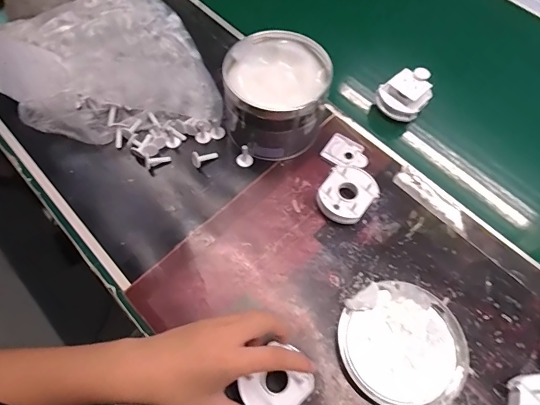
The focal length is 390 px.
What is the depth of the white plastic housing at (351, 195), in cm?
48.0
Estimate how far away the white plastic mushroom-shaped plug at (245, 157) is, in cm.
51.0
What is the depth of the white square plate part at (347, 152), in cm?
52.4
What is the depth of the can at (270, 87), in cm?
50.7
